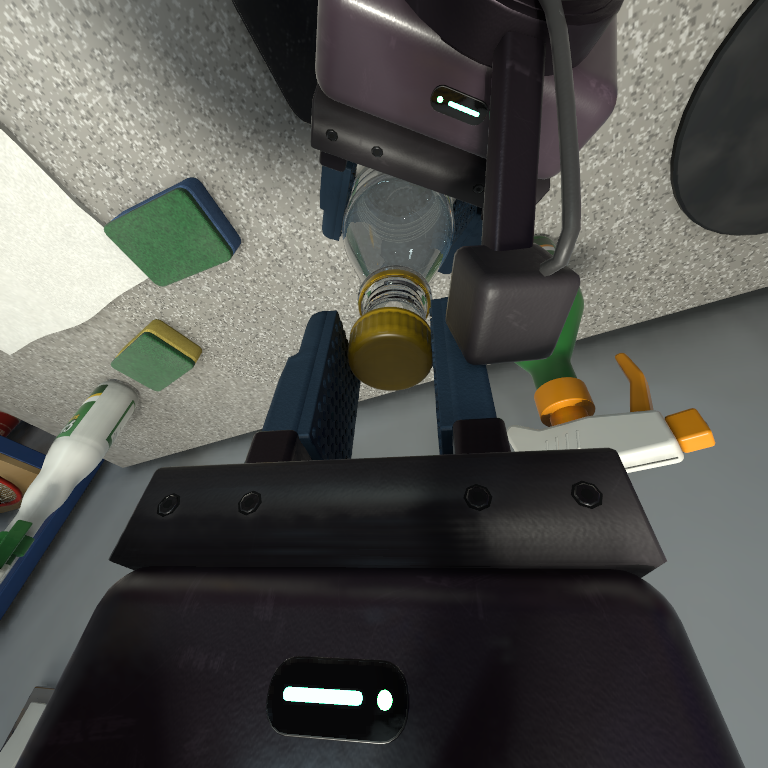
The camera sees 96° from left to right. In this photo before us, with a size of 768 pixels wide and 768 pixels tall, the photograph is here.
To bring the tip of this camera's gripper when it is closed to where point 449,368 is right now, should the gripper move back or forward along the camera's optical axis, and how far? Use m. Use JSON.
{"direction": "back", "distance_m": 0.040}

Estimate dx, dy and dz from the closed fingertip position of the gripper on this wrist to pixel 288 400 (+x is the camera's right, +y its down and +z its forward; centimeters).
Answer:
(-2.8, 1.9, -3.8)

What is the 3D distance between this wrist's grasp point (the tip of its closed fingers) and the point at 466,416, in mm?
58

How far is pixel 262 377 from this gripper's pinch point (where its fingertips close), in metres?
0.397

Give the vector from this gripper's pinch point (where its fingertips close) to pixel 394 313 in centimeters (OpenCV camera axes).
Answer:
(0.1, -0.9, -1.3)

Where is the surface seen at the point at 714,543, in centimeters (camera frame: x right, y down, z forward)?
(24.6, 11.9, 25.8)

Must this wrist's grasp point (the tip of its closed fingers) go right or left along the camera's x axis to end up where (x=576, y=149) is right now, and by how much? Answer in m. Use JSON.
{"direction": "right", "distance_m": 0.035}

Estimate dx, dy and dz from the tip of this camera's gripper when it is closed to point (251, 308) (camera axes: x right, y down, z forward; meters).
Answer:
(-0.155, -0.072, 0.267)

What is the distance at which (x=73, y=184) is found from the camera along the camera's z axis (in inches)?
12.01

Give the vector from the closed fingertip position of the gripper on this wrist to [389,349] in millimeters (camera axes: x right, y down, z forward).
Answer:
(-1, 3, -13)

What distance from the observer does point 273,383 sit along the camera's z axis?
496 millimetres

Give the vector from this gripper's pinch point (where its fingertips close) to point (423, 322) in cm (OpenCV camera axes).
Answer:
(1.1, -0.7, -0.9)

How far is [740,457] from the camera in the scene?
28.2 cm

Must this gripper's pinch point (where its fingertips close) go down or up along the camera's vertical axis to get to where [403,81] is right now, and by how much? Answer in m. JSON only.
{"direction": "up", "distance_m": 0.080}

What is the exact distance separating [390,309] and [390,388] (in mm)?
30

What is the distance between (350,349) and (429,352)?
27 millimetres

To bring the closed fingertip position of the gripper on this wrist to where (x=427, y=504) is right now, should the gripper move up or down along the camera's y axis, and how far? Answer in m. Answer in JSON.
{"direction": "down", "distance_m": 0.036}

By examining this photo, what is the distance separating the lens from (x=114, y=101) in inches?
10.20

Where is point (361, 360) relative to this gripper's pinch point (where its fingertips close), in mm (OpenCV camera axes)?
(-11, 6, -9)

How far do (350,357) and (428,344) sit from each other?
0.090 ft
